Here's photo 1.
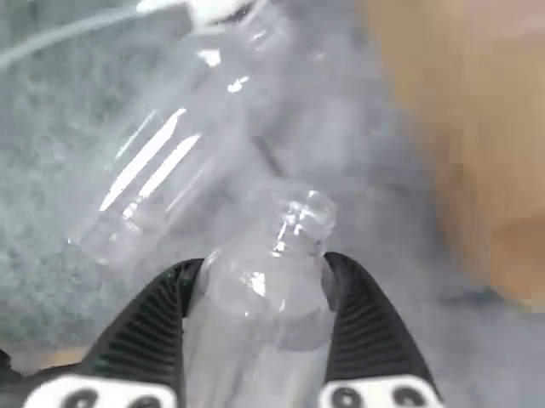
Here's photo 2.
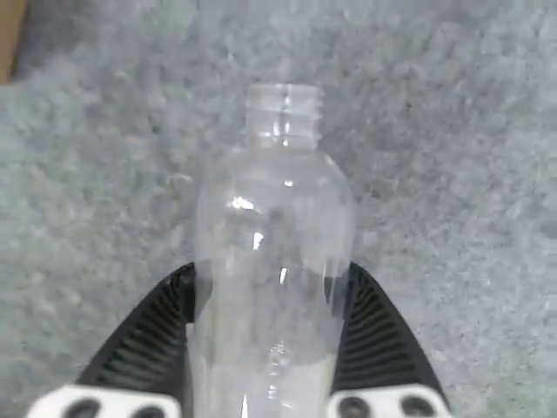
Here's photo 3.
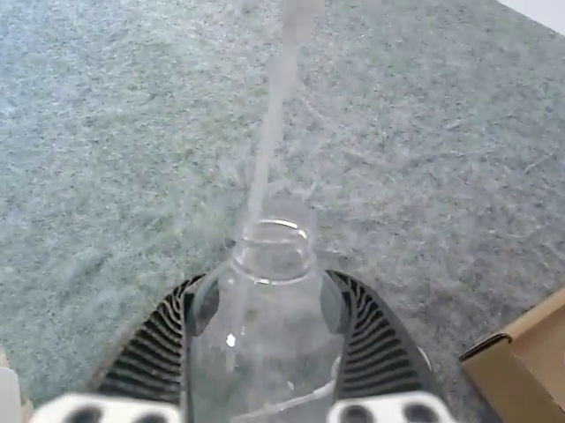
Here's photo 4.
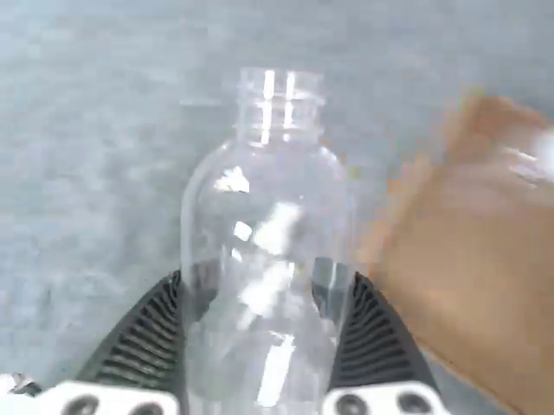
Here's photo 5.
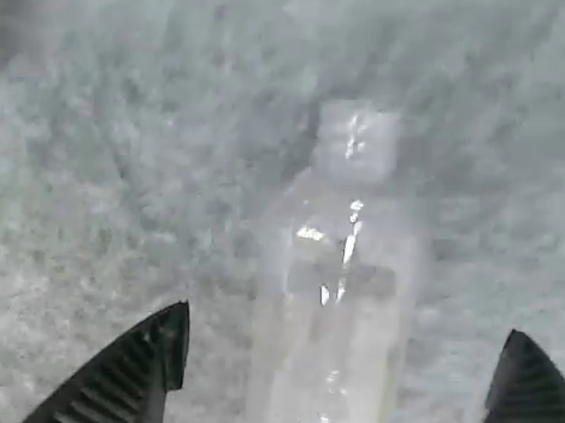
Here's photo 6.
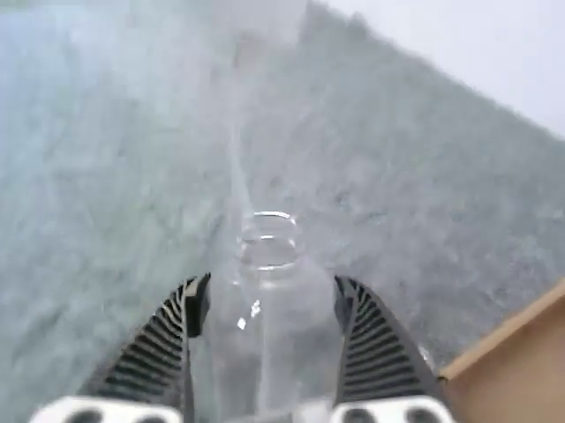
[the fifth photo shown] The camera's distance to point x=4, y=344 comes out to 16.3 cm.
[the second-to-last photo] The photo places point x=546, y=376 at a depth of 10.4 cm.
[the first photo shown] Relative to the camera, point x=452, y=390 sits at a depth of 22.6 cm.
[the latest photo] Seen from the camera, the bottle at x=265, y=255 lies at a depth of 25.1 cm.
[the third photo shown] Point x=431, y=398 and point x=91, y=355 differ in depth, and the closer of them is point x=431, y=398.
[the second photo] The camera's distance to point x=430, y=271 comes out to 19.7 cm.
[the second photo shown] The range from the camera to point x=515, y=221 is 20.2 cm.
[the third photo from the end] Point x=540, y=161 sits 27.9 cm from the camera.
